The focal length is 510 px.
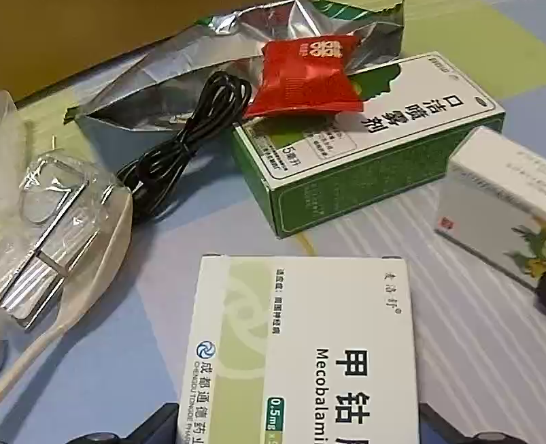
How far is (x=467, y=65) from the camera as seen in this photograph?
0.29 metres

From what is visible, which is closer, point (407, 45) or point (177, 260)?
point (177, 260)

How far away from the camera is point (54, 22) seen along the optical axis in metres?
0.26

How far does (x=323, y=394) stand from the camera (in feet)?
0.43

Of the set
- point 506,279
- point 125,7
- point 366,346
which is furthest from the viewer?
point 125,7

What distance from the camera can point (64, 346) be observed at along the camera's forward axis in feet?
0.65

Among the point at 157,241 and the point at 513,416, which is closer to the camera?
the point at 513,416

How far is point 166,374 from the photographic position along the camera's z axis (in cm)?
18.7

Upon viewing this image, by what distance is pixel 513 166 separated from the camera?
0.17 m

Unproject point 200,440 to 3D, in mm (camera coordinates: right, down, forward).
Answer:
(-20, 57, 125)

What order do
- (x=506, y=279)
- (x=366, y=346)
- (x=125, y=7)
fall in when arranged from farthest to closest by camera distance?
(x=125, y=7), (x=506, y=279), (x=366, y=346)

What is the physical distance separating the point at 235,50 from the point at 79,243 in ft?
0.38

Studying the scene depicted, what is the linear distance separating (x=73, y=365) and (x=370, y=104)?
16.5 cm

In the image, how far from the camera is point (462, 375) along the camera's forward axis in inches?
6.88

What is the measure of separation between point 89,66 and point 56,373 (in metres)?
0.19

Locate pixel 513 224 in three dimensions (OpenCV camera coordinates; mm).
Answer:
(88, -1, 172)

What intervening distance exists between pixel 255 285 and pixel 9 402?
12.2 centimetres

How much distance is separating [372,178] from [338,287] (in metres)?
0.07

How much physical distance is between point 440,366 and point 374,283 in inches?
2.10

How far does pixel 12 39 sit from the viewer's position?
25.2cm

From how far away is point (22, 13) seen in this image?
0.799ft

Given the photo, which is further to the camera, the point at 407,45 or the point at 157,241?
the point at 407,45

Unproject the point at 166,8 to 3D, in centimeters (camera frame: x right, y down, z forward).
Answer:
(-6.5, -13.0, 28.5)
